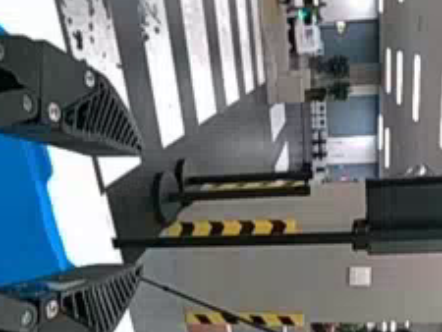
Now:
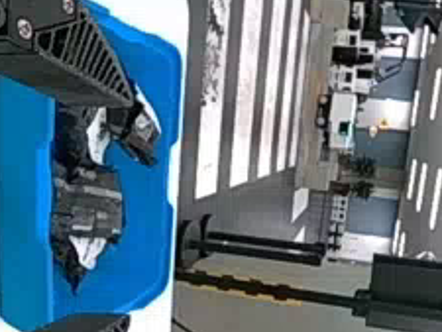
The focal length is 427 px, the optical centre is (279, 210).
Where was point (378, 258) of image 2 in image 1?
[370, 182]
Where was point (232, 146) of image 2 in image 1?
[191, 78]
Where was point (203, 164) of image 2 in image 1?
[162, 106]
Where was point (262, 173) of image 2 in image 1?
[231, 100]
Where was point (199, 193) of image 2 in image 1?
[166, 140]
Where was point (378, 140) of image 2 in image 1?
[347, 35]
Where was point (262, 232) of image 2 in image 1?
[244, 161]
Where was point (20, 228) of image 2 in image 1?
out of view
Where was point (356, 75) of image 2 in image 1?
out of view
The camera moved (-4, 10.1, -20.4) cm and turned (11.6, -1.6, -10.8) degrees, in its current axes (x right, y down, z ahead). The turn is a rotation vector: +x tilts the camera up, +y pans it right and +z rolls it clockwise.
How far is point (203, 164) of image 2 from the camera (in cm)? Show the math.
Same point in image 1: (162, 106)
Lens distortion: small
Corrected for the turn = (162, 106) rotated by (-11.6, 1.6, 10.8) degrees = (191, 176)
Disparity in x = 191 - 203 = -12 px
Pixels from centre = 191 - 279 = -88 px
Depth = (focal length * move right - pixels from centre * move ahead) / disparity = (427 * (-4) - (-88) * (-20.4)) / (-12) = (-1708 - 1795.2) / (-12) = -3503.2 / (-12) = 291.9 cm
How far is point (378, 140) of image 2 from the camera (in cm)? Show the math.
Same point in image 1: (347, 35)
Lens distortion: small
Corrected for the turn = (347, 35) rotated by (-11.6, 1.6, 10.8) degrees = (377, 144)
Disparity in y = 144 - 140 = 4 px, too small to triangulate
Estimated depth ~ 944.7 cm
